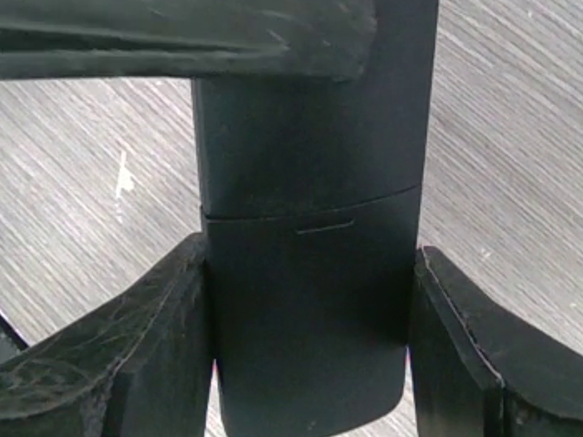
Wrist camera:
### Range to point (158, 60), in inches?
Approximately 3.5 in.

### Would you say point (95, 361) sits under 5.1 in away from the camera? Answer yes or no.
Yes

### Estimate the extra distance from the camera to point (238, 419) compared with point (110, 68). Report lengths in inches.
About 2.1 in further away.

